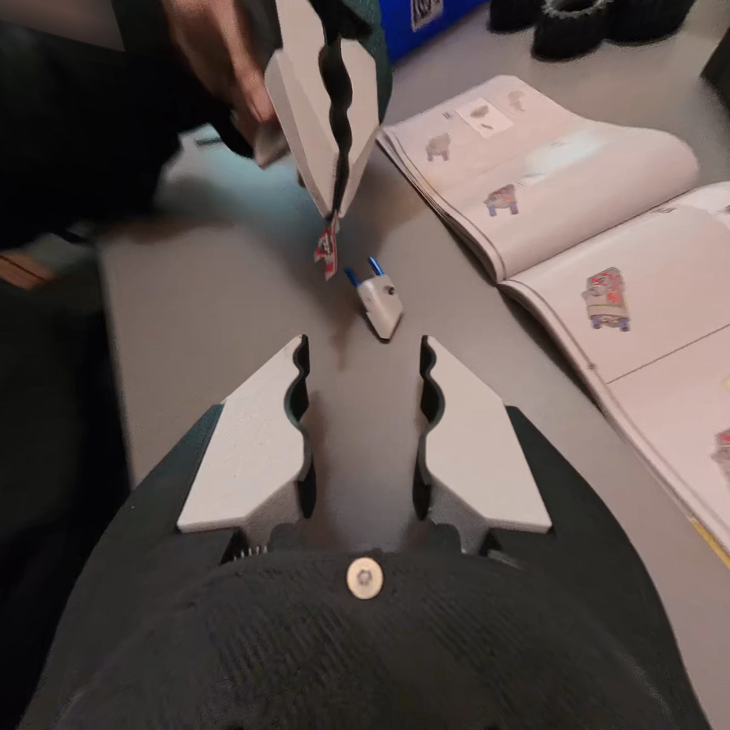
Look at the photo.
Compute the norm of the vector from the surface at (x=672, y=502) to the surface at (x=310, y=6). In millimeters, please. 270 millimeters
What's the distance from my viewpoint to the surface at (x=310, y=6), in millimeters? 141 millimeters
Depth of the surface at (x=728, y=718) from the viewer, in millimeters? 101 millimeters
The surface at (x=223, y=270) and the surface at (x=728, y=718): distance, in millimeters? 340 millimeters
